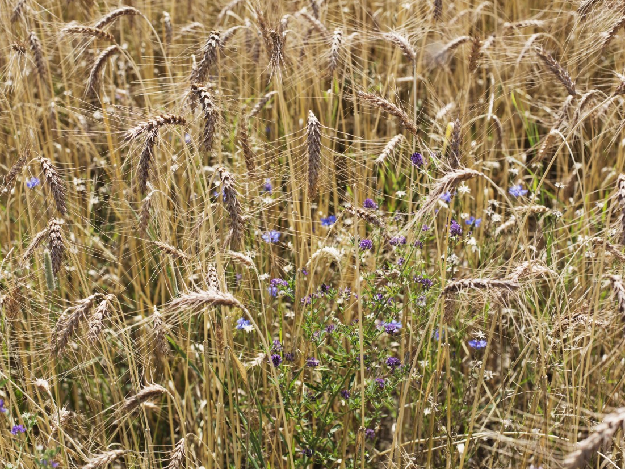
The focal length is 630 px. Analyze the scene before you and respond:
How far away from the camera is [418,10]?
315 cm

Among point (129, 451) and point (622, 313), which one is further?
point (129, 451)

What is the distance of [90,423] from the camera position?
253 cm

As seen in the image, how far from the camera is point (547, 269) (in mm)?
1846

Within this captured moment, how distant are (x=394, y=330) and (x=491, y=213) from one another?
743mm

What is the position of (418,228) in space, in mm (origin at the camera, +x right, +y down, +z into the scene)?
(334, -19, 1991)

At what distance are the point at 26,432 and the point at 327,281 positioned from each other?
133 cm

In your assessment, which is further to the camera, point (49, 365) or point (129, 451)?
point (49, 365)

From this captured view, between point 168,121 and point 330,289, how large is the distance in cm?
77

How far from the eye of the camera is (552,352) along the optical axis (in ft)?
6.81

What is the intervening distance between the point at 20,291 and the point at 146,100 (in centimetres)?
90

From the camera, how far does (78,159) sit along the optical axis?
3.37 m

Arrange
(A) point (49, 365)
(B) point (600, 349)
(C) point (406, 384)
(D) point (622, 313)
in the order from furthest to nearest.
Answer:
1. (B) point (600, 349)
2. (A) point (49, 365)
3. (C) point (406, 384)
4. (D) point (622, 313)

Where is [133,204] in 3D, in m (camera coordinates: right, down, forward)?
(-0.85, -0.14, 3.02)

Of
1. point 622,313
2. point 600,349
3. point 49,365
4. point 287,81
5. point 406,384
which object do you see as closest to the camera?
point 622,313

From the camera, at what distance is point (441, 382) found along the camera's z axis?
2574 millimetres

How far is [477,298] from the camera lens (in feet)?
6.49

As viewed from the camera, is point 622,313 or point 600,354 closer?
point 622,313

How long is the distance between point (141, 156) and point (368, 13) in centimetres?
190

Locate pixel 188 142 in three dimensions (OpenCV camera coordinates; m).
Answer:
(-0.63, -0.47, 3.20)

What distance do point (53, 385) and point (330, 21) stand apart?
6.56 feet

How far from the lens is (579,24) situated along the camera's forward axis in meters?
3.30

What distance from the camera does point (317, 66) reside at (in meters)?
3.03
